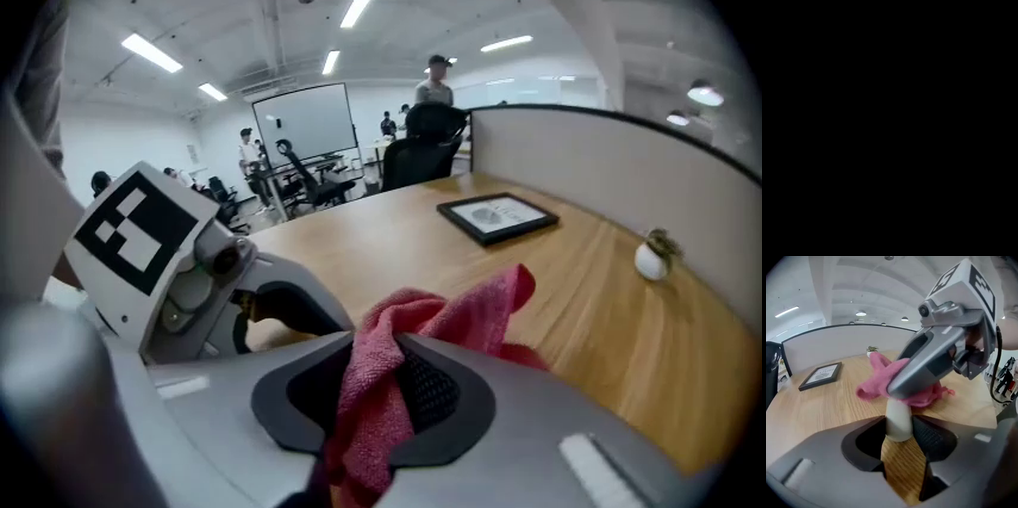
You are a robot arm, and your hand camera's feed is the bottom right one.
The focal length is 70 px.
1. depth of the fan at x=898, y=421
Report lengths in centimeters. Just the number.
7.7
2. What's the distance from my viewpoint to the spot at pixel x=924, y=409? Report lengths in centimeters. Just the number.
13.5
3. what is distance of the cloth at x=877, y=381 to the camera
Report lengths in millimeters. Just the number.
111
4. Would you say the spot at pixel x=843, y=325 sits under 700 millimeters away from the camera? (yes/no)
yes
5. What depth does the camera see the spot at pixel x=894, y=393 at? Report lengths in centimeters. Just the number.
9.9
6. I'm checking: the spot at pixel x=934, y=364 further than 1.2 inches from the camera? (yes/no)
yes
